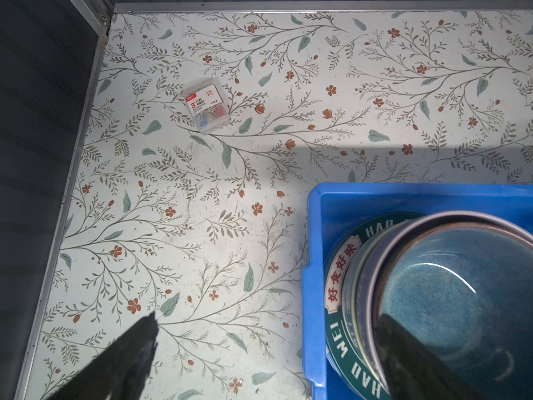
Operator: The bright blue rectangular plastic bin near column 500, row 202: how far in front of the fingers, along the direction the hand points? Report lengths in millimetres.
Robot: 136mm.
Operator: Align with the bright blue rectangular plastic bin: left or right?
Robot: Right.
